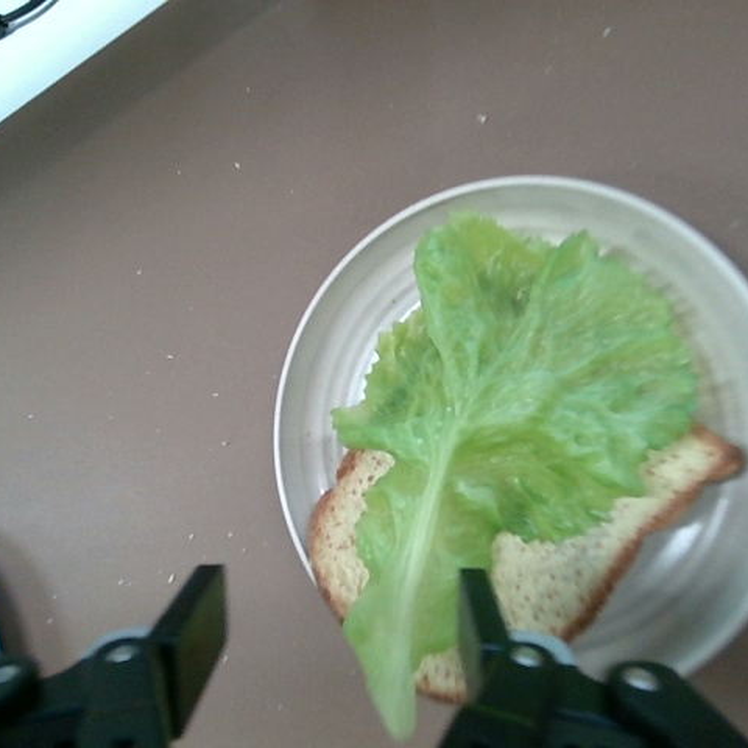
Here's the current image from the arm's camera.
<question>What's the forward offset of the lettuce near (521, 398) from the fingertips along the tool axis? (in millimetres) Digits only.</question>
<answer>47</answer>
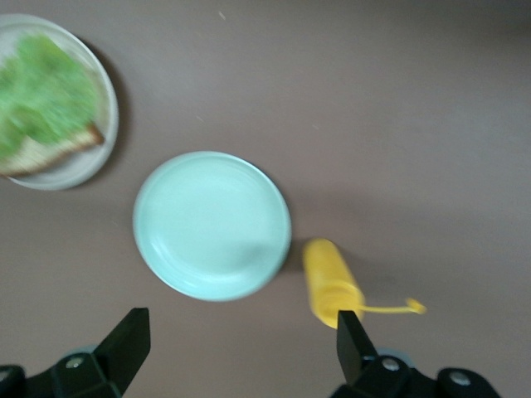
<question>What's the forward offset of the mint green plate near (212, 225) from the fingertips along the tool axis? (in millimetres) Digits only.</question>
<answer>271</answer>
